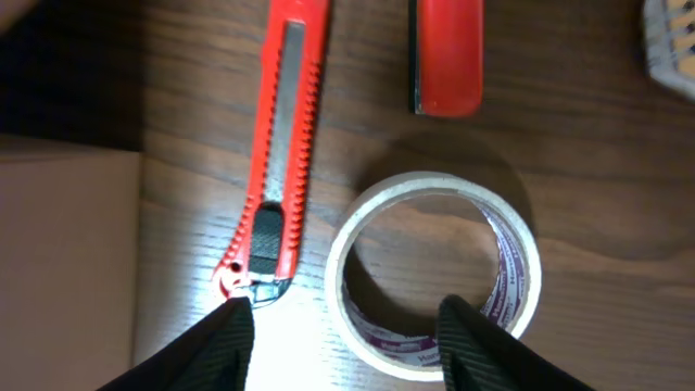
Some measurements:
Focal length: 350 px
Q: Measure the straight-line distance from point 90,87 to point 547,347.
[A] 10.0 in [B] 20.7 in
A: A
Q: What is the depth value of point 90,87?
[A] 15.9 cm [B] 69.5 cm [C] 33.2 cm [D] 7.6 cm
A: A
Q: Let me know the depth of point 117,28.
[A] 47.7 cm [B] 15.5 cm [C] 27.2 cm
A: B
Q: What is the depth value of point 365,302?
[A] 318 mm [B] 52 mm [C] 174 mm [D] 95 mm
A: C
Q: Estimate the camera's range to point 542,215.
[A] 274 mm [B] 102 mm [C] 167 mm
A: C
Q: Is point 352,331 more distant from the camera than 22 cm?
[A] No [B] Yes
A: A
